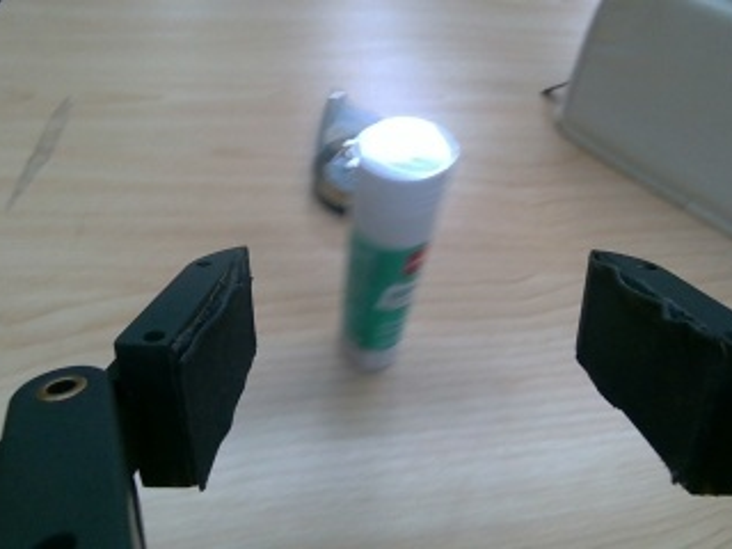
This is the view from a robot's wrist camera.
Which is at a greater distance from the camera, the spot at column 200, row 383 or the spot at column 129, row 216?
the spot at column 129, row 216
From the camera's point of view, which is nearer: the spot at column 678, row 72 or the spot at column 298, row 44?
the spot at column 678, row 72
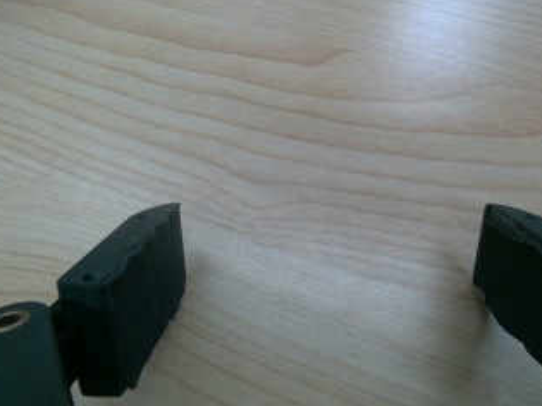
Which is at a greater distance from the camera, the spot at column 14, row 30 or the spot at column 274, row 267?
the spot at column 14, row 30
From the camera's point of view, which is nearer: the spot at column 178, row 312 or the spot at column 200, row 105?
the spot at column 178, row 312
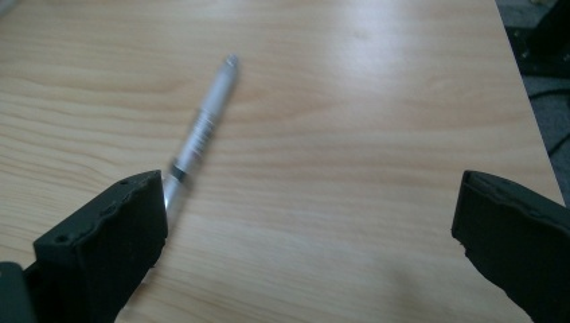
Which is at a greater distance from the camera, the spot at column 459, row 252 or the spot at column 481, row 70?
the spot at column 481, row 70
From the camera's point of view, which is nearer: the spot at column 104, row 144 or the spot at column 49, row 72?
the spot at column 104, row 144
